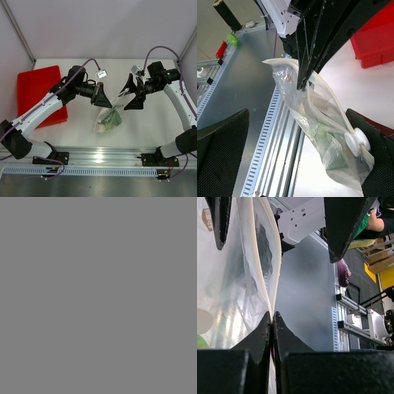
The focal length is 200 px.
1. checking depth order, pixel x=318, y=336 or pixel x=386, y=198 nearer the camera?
Pixel x=386, y=198.
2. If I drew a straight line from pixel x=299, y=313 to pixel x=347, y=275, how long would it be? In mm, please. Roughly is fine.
Approximately 411 millimetres.
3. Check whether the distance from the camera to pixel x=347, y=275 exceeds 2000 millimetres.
No.
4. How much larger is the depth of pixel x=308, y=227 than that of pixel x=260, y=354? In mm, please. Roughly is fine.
Approximately 358 millimetres.
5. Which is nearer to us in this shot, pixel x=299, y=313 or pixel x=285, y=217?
Pixel x=285, y=217.
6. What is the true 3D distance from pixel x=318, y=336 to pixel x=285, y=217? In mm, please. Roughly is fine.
Approximately 438 millimetres.
